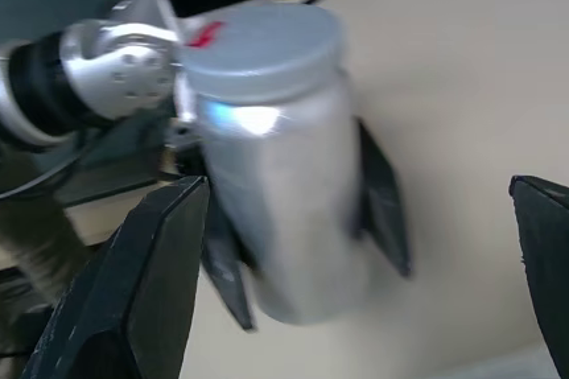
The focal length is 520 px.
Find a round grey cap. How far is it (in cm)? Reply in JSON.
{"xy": [268, 52], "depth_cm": 15.6}
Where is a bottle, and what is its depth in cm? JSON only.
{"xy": [277, 128], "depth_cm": 16.0}
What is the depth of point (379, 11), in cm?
69.2
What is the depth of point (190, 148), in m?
0.226
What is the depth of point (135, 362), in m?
0.081
